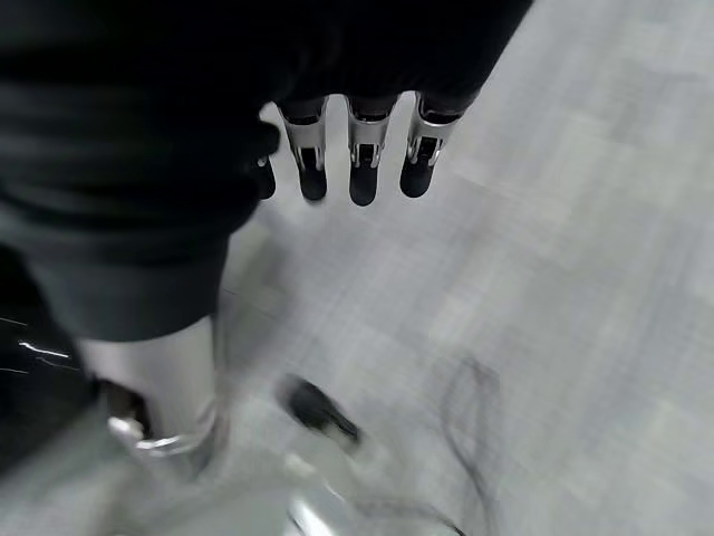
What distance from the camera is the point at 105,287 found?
0.490 ft

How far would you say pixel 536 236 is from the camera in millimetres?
677

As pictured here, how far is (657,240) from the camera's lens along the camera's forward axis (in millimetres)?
668

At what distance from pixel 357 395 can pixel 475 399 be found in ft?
0.680

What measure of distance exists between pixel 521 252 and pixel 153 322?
68.9 cm

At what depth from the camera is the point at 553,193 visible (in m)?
0.702

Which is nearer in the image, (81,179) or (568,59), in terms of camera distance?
(81,179)

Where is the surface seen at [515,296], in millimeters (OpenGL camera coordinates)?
(328, -21, -657)

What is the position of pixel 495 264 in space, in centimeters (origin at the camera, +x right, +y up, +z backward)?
(29.9, 4.0, -67.6)

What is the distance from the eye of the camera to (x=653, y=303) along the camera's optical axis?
2.101ft

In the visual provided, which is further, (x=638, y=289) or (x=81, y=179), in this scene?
(x=638, y=289)

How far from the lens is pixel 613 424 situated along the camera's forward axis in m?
0.597

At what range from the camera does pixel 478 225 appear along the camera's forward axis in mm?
689

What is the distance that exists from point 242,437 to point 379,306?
337 mm

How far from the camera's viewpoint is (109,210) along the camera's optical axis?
0.073 m

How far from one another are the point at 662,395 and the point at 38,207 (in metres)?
0.836

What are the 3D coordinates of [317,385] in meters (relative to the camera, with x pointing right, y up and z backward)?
(-0.041, -0.184, -0.641)

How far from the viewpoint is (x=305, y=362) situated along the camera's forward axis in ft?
2.141

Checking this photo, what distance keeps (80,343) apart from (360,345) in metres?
0.551

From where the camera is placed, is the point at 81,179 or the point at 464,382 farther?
the point at 464,382

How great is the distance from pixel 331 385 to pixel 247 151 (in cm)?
60.7
